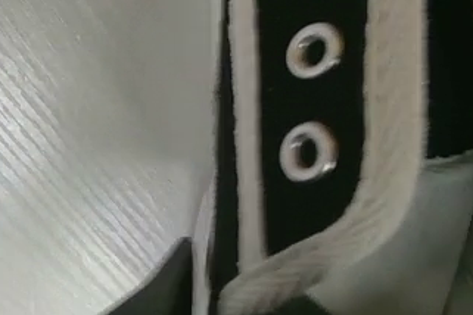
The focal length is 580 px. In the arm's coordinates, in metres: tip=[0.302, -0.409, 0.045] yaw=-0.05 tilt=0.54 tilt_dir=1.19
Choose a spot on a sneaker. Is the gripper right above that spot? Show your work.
Sneaker: at (397, 52)
Going straight down, the gripper lands at: (216, 248)
Offset right in the picture ≈ 0.025 m
Offset up in the picture ≈ 0.054 m
Picture right, in the arm's axes = (cos(yaw), sin(yaw)) = (cos(-0.05), sin(-0.05)) = (0.999, -0.050)
Picture up, in the arm's axes = (-sin(yaw), cos(yaw)) = (0.050, 0.999)
Move = offset right × picture right + offset up × picture up = 0.025 × (0.999, -0.050) + 0.054 × (0.050, 0.999) = (0.028, 0.053) m
New position = tip + move = (0.302, -0.409) + (0.028, 0.053) = (0.330, -0.356) m
Length of the move = √(0.028² + 0.053²) = 0.060 m
Lined up (within 0.02 m)? 0.060 ≥ 0.02, so no
